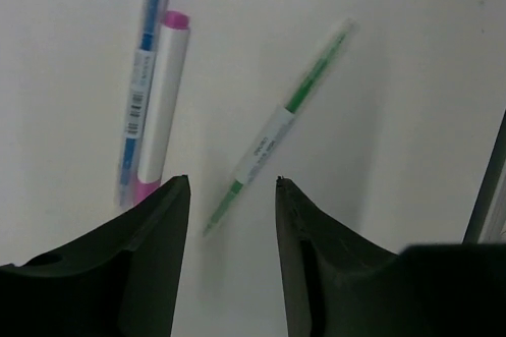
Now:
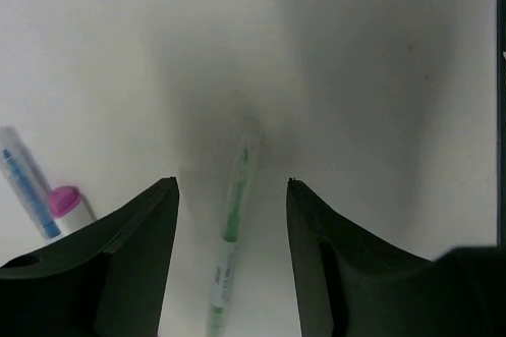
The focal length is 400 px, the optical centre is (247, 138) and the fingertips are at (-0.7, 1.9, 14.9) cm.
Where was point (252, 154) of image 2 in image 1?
[345, 38]
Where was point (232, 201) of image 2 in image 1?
[308, 75]
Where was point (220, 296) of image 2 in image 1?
[248, 172]
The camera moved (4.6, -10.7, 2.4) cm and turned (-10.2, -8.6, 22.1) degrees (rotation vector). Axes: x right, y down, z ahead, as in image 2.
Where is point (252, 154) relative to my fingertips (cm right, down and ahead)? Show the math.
In image 1: (345, 38)
Lens distortion: small
Without the rotation = (345, 38) rotated by (10.2, 8.6, -22.1) degrees = (354, -93)
Shift in y = -93 - 154 = -247 px
Pixels from centre = -93 - 138 = -231 px
Depth = (focal length · move down - pixels from centre · move ahead) / shift = (400 · (-10.7) - (-231) · 2.4) / (-247) = (-4280 - (-554.4)) / (-247) = -3725.6 / (-247) = 15.1 cm
Right of the camera = (x - centre x) · depth / focal length = (252 - 247) · 15.1 / 400 = 0.2 cm
Down from the camera = (y - centre y) · depth / focal length = (154 - 138) · 15.1 / 400 = 0.6 cm
Offset = (right, down, depth) - fingertips = (0.2, 0.6, 15.1) - (-0.7, 1.9, 14.9) = (0.9, -1.3, 0.2) cm
If I closed now, would that point be between the fingertips? maybe
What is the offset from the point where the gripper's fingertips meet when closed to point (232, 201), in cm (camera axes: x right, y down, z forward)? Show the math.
In image 1: (308, 75)
Lens distortion: small
Without the rotation = (308, 75) rotated by (10.2, 8.6, -22.1) degrees = (329, -35)
Shift in y = -35 - 201 = -236 px
Pixels from centre = -35 - 138 = -173 px
Depth = (focal length · move down - pixels from centre · move ahead) / shift = (400 · (-10.7) - (-173) · 2.4) / (-236) = (-4280 - (-415.2)) / (-236) = -3864.8 / (-236) = 16.4 cm
Right of the camera = (x - centre x) · depth / focal length = (232 - 247) · 16.4 / 400 = -0.6 cm
Down from the camera = (y - centre y) · depth / focal length = (201 - 138) · 16.4 / 400 = 2.6 cm
Offset = (right, down, depth) - fingertips = (-0.6, 2.6, 16.4) - (-0.7, 1.9, 14.9) = (0.1, 0.7, 1.5) cm
If I closed now, would that point be between the fingertips? maybe
